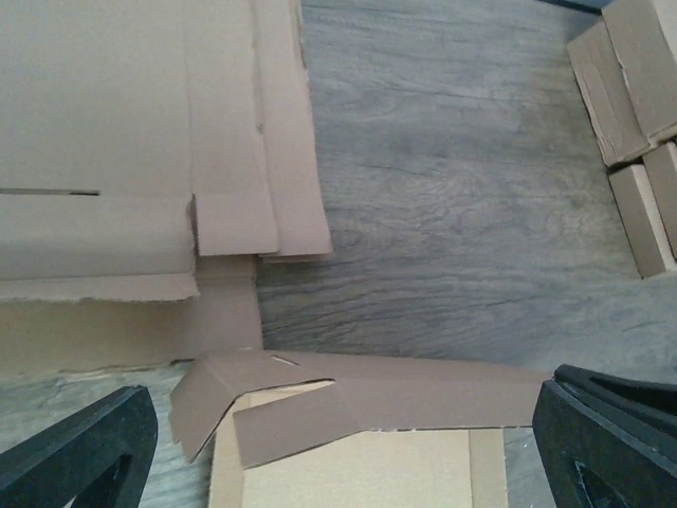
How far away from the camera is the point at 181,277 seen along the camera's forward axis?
27.7cm

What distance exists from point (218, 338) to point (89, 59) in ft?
0.76

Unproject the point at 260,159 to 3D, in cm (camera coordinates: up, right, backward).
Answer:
(8.0, -6.6, -33.6)

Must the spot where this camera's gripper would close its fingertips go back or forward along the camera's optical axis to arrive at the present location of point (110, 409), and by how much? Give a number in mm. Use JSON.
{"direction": "back", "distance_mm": 17}

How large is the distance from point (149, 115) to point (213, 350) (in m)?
0.19

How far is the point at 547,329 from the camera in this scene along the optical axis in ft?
1.37

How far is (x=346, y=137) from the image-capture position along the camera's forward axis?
0.39m

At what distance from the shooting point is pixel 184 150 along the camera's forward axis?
0.31m

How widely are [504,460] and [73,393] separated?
0.32m

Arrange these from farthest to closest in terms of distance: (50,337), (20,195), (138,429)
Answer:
(20,195)
(50,337)
(138,429)

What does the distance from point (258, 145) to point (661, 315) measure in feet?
1.65

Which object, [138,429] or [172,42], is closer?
[138,429]

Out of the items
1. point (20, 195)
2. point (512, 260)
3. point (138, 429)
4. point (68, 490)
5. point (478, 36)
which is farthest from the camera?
point (478, 36)

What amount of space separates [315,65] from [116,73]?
17.4 cm

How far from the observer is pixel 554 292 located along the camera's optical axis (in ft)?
1.43

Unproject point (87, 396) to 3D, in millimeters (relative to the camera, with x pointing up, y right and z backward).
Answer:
(-87, -160, -257)

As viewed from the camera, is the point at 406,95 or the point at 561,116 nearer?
the point at 406,95

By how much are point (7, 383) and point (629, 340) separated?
0.56m

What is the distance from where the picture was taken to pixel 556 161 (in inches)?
19.37

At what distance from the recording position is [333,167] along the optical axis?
37.1 cm

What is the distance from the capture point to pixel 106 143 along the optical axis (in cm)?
29.4

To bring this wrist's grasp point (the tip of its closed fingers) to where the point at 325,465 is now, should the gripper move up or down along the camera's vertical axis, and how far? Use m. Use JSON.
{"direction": "down", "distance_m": 0.116}

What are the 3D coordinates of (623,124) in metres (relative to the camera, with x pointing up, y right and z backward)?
(0.163, 0.343, -0.500)

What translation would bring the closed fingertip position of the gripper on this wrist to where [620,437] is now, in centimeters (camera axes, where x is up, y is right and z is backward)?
(0.6, 4.4, 2.9)

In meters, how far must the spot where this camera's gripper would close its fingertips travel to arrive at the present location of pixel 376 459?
0.25

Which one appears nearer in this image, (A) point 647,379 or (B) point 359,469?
(B) point 359,469

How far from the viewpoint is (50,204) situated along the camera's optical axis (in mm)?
270
